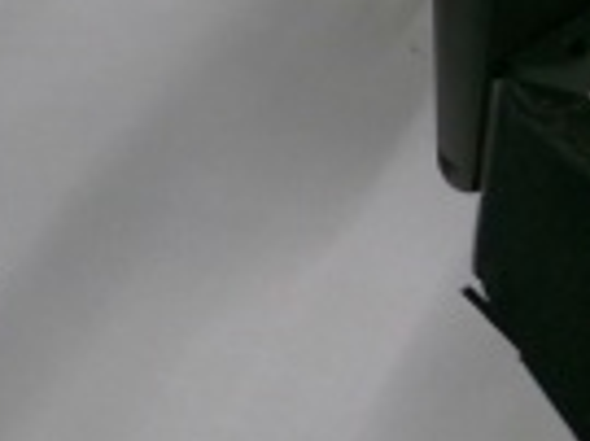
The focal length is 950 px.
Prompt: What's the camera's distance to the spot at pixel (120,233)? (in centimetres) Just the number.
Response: 22.9

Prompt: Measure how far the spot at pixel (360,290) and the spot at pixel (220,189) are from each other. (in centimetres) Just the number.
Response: 4.3

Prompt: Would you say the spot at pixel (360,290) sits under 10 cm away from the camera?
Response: No.

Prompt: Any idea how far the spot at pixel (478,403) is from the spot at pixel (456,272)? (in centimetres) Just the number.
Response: 3.4

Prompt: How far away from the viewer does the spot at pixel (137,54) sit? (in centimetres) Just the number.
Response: 24.7

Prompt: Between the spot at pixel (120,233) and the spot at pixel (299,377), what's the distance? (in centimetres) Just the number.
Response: 5.5

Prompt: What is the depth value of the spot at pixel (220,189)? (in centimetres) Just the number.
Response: 24.2

